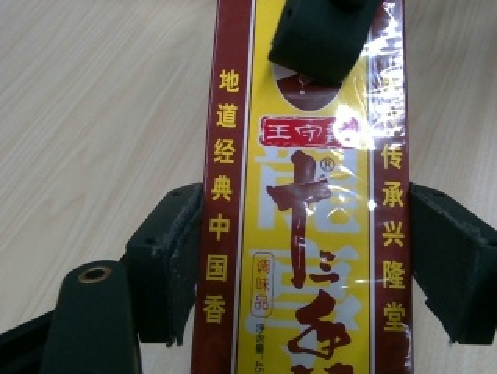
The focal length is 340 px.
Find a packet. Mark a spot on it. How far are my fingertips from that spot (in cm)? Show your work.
Where the fingertips would meet: pixel (302, 208), depth ≈ 11.4 cm
Packet: pixel (303, 302), depth ≈ 8.1 cm
Forward = object depth − fingertip depth = 8.1 − 11.4 = -3.3 cm
Right of the fingertips ≈ -0.2 cm
Down from the fingertips ≈ 2.0 cm
Straight-line distance = √(forward² + right² + down²) = √((-3.3)² + (-0.2)² + 2.0²) = 3.9 cm
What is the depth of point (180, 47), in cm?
25.1
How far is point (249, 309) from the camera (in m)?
0.081
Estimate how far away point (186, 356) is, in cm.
14.9
